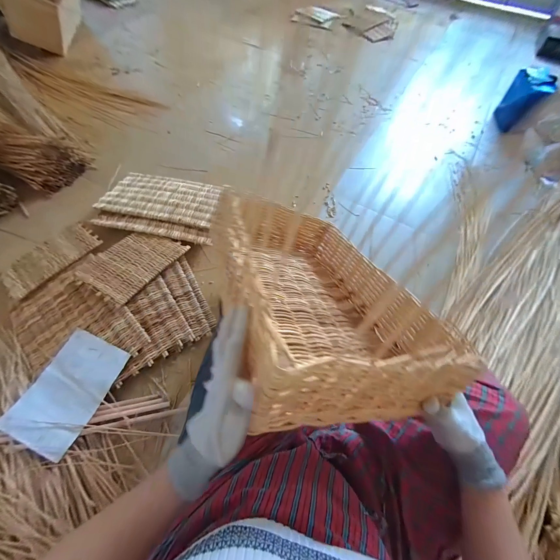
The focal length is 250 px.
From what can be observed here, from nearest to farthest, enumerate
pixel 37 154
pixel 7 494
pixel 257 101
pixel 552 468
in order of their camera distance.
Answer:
1. pixel 7 494
2. pixel 552 468
3. pixel 37 154
4. pixel 257 101

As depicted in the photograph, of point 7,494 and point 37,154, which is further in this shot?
point 37,154

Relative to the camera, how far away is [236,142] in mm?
1495

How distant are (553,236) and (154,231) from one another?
1718 mm

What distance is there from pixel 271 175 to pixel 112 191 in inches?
35.43

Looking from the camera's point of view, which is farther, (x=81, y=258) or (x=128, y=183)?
(x=128, y=183)

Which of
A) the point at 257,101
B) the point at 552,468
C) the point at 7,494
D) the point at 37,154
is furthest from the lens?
the point at 257,101

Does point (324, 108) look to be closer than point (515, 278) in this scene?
No

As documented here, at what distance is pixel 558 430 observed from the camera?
0.769m

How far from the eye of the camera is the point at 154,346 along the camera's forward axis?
84.6 cm

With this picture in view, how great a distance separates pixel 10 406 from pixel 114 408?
295mm

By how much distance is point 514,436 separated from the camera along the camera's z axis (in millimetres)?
424

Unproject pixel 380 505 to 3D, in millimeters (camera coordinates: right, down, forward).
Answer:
(160, 361, 407)

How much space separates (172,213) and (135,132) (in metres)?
0.704

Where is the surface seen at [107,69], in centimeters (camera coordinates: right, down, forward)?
(-115.0, -140.9, 170.1)

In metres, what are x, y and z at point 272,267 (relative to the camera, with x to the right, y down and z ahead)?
(-0.019, -0.032, 0.638)

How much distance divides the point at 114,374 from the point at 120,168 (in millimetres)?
1048

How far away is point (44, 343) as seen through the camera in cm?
84.8

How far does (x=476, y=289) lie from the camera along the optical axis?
102.2cm

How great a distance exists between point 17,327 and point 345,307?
43.62 inches

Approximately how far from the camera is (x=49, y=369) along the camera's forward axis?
0.800 metres

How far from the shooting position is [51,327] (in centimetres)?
87.7

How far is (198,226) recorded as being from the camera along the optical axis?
1089 mm
